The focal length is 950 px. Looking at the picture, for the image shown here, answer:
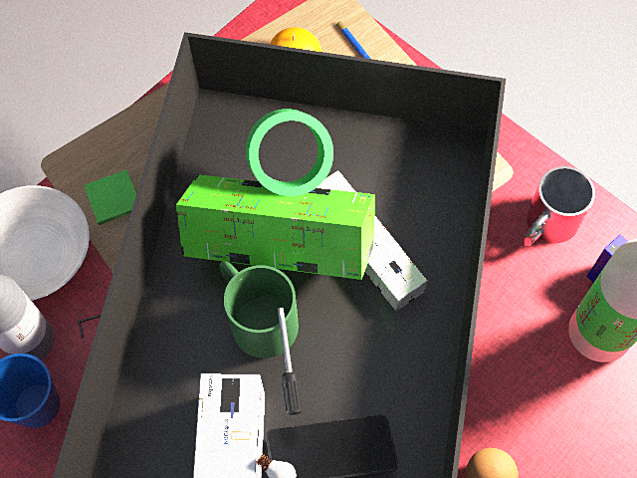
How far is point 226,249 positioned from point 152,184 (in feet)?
0.40

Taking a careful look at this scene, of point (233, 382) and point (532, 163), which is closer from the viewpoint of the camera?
point (233, 382)

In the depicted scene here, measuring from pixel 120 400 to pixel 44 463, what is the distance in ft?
0.36

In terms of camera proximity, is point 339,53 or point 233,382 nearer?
point 233,382

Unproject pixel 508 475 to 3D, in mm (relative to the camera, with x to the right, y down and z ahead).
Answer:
(203, 253, 1016)

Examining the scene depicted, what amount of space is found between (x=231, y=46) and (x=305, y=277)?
30.1 cm

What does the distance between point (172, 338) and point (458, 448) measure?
1.229 feet

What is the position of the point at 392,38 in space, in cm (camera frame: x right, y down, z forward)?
(10.3, -27.8, 131.7)

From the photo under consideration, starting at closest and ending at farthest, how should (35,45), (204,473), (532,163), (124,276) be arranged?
(204,473) < (124,276) < (532,163) < (35,45)

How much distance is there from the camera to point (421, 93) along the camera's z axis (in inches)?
47.11

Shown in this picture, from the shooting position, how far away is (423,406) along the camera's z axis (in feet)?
3.61

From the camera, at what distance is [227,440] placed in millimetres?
1002

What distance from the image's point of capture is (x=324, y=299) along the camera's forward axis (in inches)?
45.50

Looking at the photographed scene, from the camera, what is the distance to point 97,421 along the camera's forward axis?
1.06m

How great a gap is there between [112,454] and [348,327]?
310 mm

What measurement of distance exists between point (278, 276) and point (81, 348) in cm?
26.1

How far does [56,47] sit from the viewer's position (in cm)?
237.8

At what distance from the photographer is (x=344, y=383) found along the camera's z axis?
3.647ft

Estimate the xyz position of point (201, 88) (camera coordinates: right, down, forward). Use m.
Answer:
(-0.158, -0.204, 1.282)

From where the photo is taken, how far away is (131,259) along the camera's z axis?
1093mm

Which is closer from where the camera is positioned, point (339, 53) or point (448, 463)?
point (448, 463)

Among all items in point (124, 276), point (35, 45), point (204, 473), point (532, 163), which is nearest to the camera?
point (204, 473)

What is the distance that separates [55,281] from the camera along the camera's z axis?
1163 millimetres
